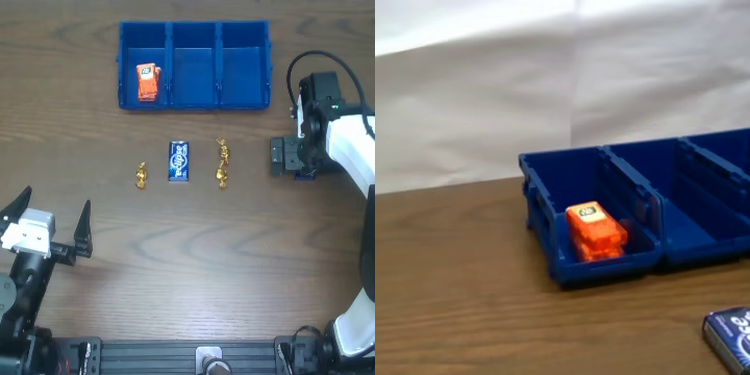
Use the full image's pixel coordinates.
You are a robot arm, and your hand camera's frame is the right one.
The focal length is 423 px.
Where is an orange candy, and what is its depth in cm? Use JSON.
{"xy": [595, 231], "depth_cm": 39.9}
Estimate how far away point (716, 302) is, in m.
0.37
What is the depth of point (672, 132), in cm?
64.6
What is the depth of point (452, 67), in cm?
53.7
